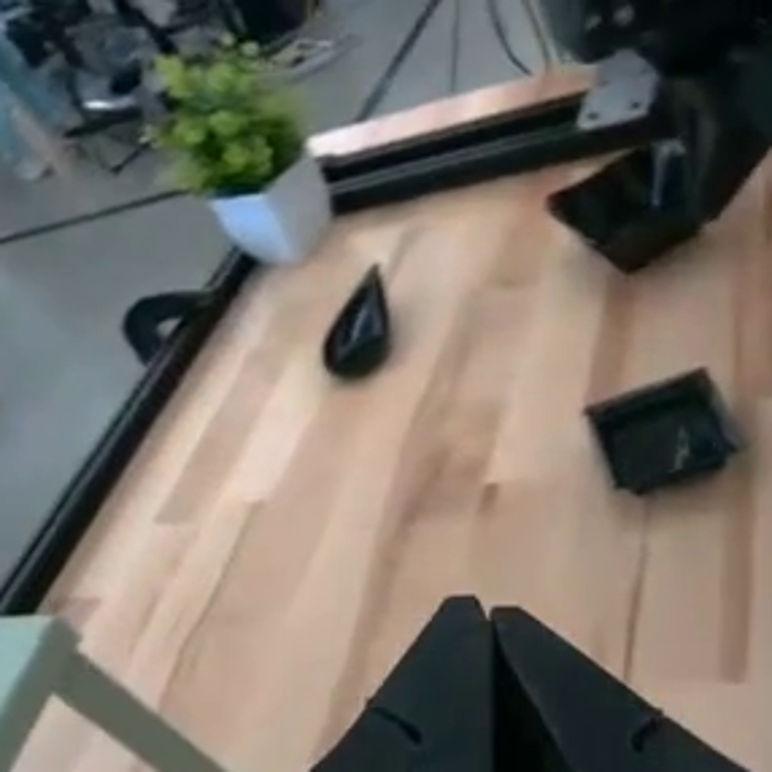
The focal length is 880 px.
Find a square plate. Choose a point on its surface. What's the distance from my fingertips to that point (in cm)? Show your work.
Where the fingertips would meet: pixel (499, 641), depth ≈ 11.0 cm
Square plate: pixel (665, 435), depth ≈ 41.0 cm
Forward = object depth - fingertip depth = 41.0 - 11.0 = 30.0 cm
Right of the fingertips ≈ 10.6 cm
Down from the fingertips ≈ -4.4 cm
Distance = sqrt(forward^2 + right^2 + down^2) = sqrt(30.0^2 + 10.6^2 + (-4.4)^2) = 32.1 cm
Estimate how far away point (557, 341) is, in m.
0.51
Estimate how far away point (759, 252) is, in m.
0.49
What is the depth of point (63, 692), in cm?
25.7
